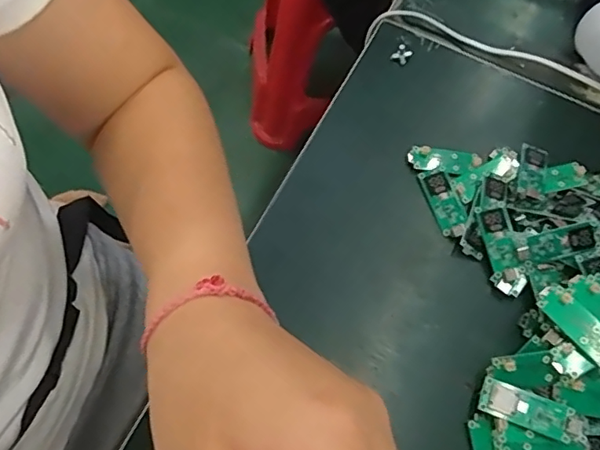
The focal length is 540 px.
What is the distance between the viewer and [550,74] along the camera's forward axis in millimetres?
429

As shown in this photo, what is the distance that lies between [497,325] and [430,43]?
23.8 cm

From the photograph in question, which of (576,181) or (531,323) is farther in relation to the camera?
(576,181)

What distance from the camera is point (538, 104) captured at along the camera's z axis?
0.42 metres

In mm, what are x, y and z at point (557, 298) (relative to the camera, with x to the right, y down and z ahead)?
(148, 42, 311)

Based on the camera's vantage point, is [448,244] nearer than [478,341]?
No

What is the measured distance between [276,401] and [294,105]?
1059 mm

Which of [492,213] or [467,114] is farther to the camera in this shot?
[467,114]

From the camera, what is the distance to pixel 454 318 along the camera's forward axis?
328 mm

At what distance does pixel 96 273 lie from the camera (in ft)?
1.42

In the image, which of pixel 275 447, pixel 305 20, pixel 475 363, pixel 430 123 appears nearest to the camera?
pixel 275 447

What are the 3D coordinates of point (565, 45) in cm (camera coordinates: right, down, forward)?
(22.1, -15.0, 44.8)

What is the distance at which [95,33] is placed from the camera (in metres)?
0.27

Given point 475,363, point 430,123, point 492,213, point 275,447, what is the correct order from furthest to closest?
point 430,123, point 492,213, point 475,363, point 275,447

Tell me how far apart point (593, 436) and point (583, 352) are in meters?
0.04

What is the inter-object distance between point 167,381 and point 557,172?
0.31m

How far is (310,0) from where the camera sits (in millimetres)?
1017

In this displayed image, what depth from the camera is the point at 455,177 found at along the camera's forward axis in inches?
14.75

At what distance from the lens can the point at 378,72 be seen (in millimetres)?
420

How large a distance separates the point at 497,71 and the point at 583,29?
0.08m

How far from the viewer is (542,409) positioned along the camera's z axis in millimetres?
291

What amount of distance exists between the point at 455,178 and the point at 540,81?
0.13 m

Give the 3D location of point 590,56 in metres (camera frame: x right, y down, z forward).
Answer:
(0.234, -0.135, 0.432)
